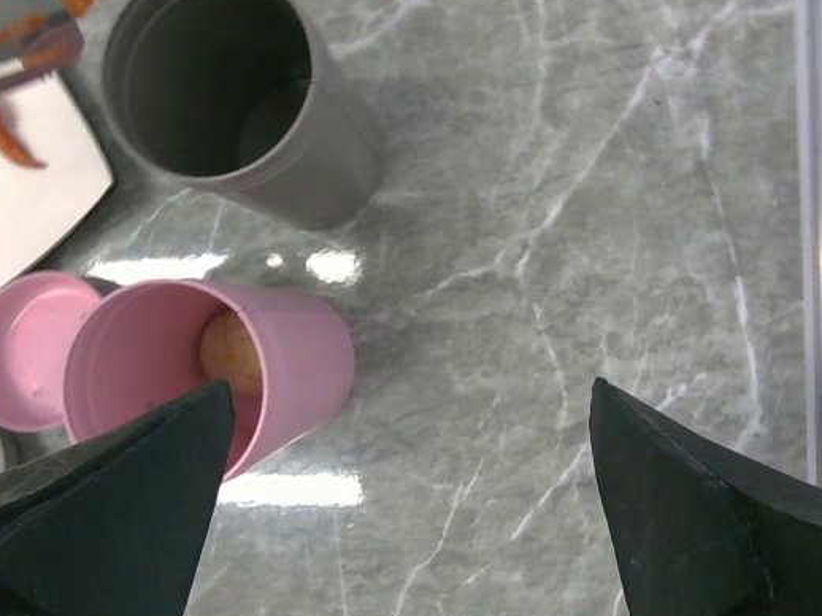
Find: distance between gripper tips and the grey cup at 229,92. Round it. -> approx 31 centimetres
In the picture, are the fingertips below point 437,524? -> no
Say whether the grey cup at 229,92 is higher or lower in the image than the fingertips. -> higher
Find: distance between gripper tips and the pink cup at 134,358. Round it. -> approx 25 centimetres
